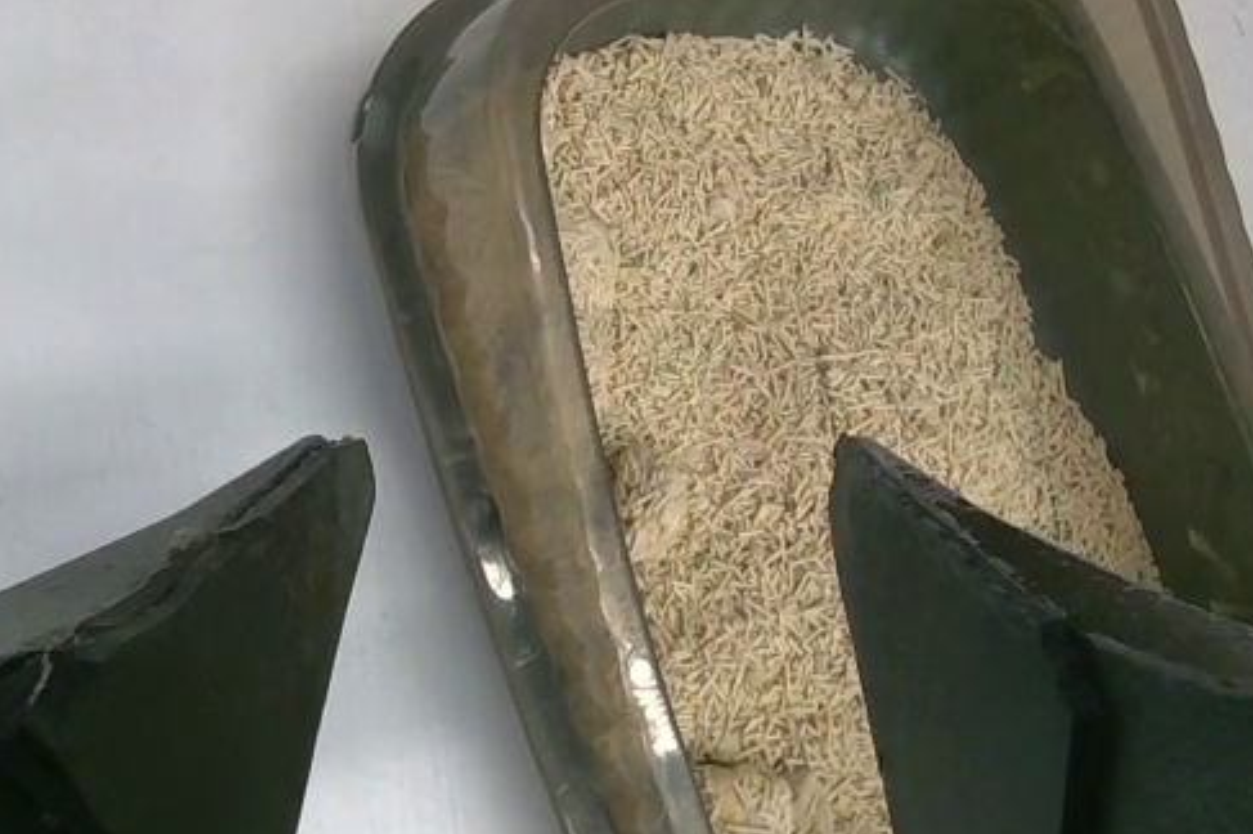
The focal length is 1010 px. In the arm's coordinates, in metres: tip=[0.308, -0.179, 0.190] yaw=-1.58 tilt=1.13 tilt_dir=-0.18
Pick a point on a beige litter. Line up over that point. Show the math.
Beige litter: pixel (791, 271)
Going straight down, the gripper lands at: (446, 500)
Gap right in the picture ≈ 0.126 m
Gap up in the picture ≈ 0.084 m
Picture right, in the arm's axes = (cos(yaw), sin(yaw)) = (cos(-1.58), sin(-1.58)) = (-0.009, -1.000)
Picture up, in the arm's axes = (-sin(yaw), cos(yaw)) = (1.000, -0.009)
Move = gap right × picture right + gap up × picture up = 0.126 × (-0.009, -1.000) + 0.084 × (1.000, -0.009) = (0.083, -0.127) m
Goal = tip + move = (0.308, -0.179) + (0.083, -0.127) = (0.391, -0.306) m
Length of the move = √(0.083² + (-0.127)²) = 0.152 m
Already lined up (within 0.02 m)? 0.152 ≥ 0.02, so no
